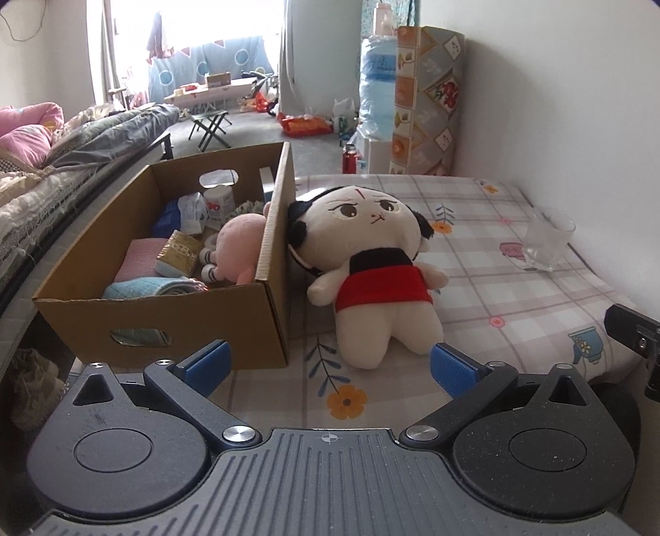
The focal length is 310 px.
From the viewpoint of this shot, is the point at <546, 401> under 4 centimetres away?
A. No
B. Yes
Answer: A.
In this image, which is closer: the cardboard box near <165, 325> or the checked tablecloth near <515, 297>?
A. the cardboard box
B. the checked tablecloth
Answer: A.
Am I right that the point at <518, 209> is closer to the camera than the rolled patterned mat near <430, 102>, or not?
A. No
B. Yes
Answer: B.
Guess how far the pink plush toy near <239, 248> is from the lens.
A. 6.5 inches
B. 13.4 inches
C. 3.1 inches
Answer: B.
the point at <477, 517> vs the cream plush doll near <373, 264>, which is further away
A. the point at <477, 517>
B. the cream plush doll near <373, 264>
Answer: B.
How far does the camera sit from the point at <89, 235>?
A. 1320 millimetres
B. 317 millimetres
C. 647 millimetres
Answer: B.
